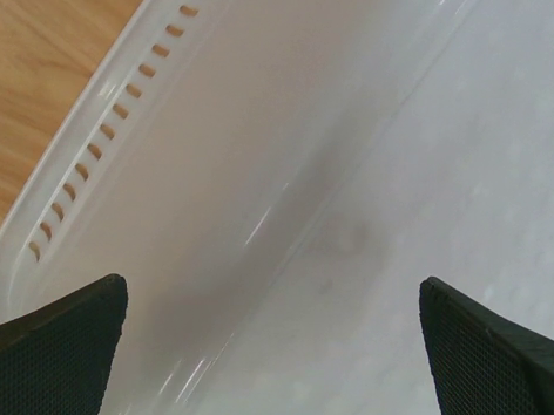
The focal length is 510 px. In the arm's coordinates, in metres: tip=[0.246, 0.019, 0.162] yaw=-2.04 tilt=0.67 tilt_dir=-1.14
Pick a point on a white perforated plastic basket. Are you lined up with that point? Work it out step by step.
White perforated plastic basket: at (380, 114)
Spot straight below the gripper: (266, 278)
Offset right in the image ≈ 0.037 m
Offset up in the image ≈ 0.047 m
Image right, in the arm's axes = (cos(yaw), sin(yaw)) = (cos(-2.04), sin(-2.04)) = (-0.452, -0.892)
Image up, in the arm's axes = (-sin(yaw), cos(yaw)) = (0.892, -0.452)
Move = offset right · image right + offset up · image up = 0.037 · (-0.452, -0.892) + 0.047 · (0.892, -0.452) = (0.025, -0.054) m
Goal = tip + move = (0.246, 0.019) + (0.025, -0.054) = (0.271, -0.035) m
Distance to move = √(0.025² + (-0.054)²) = 0.060 m
Lined up (within 0.02 m)? 0.060 ≥ 0.02, so no
